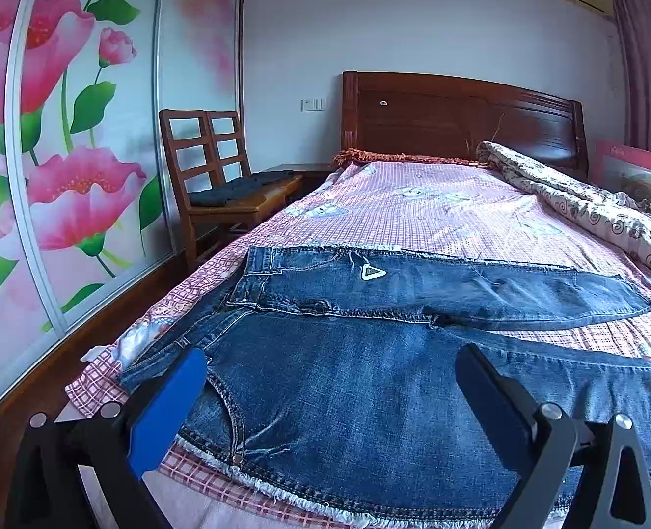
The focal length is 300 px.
depth offset the spot at (357, 9) relative to the spot at (446, 249) (mm):
982
the spot at (376, 345)-the spot at (357, 254) closer to camera:
spot at (376, 345)
the spot at (159, 41) camera range (mm):
1069
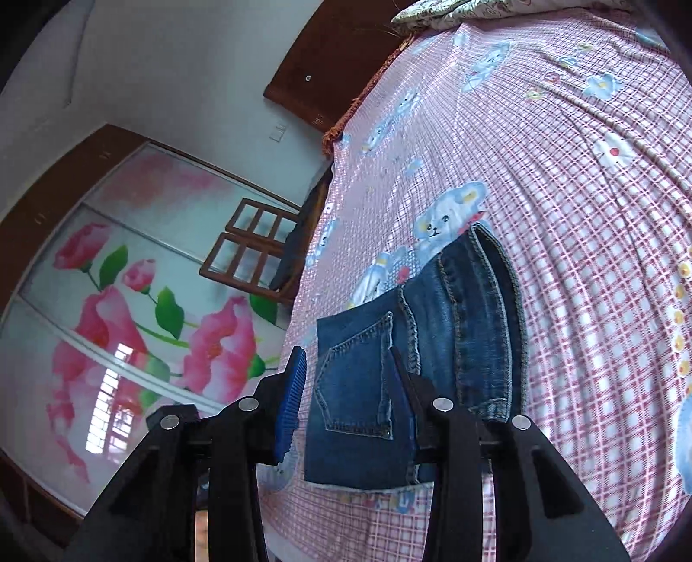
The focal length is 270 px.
the spot at (200, 154)-the spot at (524, 134) closer to camera:
spot at (524, 134)
the spot at (509, 144) camera range (mm):
248
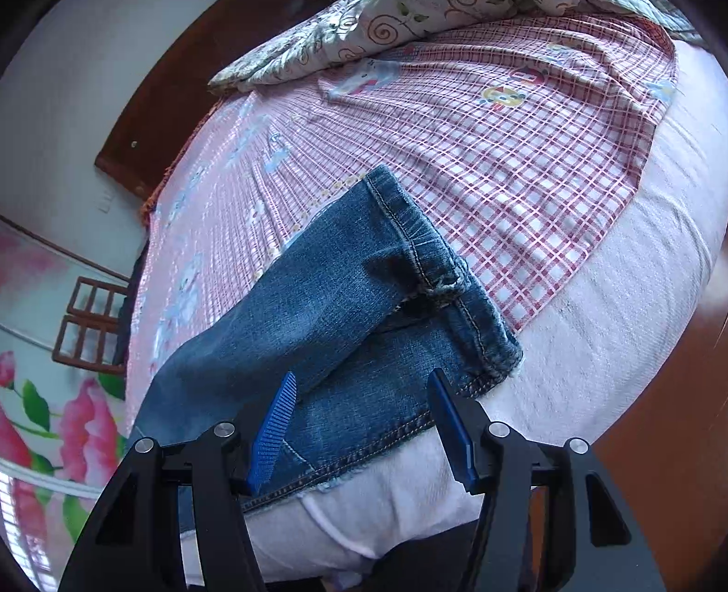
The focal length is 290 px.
the spot at (586, 425)-the spot at (395, 445) closer to camera:
spot at (586, 425)
the spot at (560, 97) camera range (mm):
153
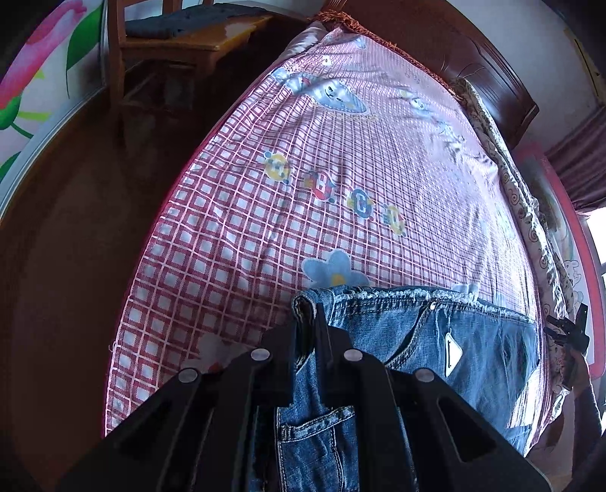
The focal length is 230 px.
the spot at (289, 378)-the spot at (274, 435) closer to camera:
spot at (289, 378)
the spot at (459, 294) camera range (mm):
204
